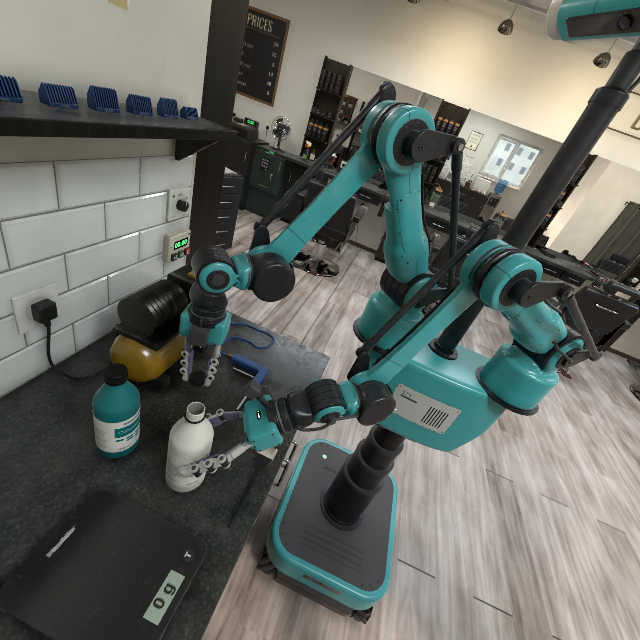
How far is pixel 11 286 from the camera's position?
1.896 ft

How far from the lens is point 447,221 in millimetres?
3935

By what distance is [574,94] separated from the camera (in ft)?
11.442

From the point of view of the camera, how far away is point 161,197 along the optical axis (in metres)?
0.842

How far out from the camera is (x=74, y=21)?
19.87 inches

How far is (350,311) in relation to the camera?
126.64 inches

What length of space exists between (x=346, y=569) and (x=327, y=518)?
0.573 feet

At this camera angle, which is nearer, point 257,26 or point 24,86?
point 24,86

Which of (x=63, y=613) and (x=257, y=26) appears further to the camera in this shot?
(x=257, y=26)

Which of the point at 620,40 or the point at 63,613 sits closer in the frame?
the point at 63,613

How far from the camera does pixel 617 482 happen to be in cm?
237.8

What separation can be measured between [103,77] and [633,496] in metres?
3.532

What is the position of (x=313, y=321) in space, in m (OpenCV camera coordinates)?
(-0.057, 0.013, 2.867)

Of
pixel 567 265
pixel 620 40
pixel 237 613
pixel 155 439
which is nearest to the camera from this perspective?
pixel 155 439

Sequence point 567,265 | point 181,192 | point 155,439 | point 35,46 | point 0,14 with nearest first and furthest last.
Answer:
point 0,14
point 35,46
point 155,439
point 181,192
point 567,265

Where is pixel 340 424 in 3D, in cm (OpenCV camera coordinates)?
(12.6, 64.3, 202.0)

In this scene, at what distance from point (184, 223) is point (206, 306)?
0.527 m

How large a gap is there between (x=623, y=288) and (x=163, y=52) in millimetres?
3791

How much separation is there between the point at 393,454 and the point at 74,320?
0.967 meters

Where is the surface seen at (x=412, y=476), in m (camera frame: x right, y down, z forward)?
(0.527, 0.892, 1.873)

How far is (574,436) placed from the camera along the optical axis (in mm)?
2676

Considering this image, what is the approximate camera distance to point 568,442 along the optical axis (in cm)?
258.6

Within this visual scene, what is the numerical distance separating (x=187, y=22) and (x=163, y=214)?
41.7 centimetres
